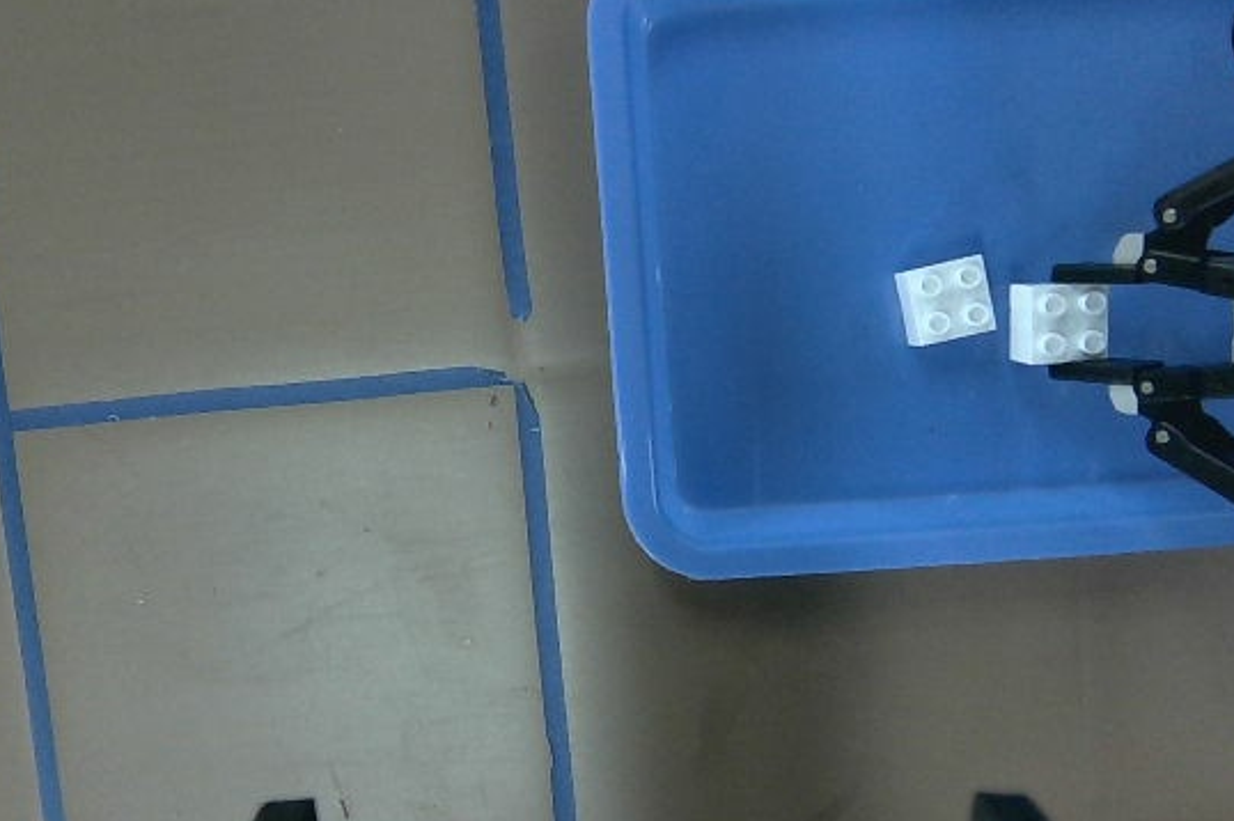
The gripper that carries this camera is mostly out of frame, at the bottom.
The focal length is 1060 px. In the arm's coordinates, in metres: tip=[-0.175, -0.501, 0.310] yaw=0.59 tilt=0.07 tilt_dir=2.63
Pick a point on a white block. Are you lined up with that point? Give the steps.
White block: at (946, 306)
Going straight down, the gripper lands at: (625, 527)
Error right in the picture ≈ 0.135 m
Error up in the picture ≈ 0.090 m
Picture right, in the arm's axes = (cos(yaw), sin(yaw)) = (cos(0.59), sin(0.59)) = (0.831, 0.556)
Picture up, in the arm's axes = (-sin(yaw), cos(yaw)) = (-0.556, 0.831)
Move = error right × picture right + error up × picture up = 0.135 × (0.831, 0.556) + 0.090 × (-0.556, 0.831) = (0.062, 0.150) m
New position = tip + move = (-0.175, -0.501) + (0.062, 0.150) = (-0.113, -0.351) m
Length of the move = √(0.062² + 0.150²) = 0.162 m
Lined up (within 0.02 m)? 0.162 ≥ 0.02, so no
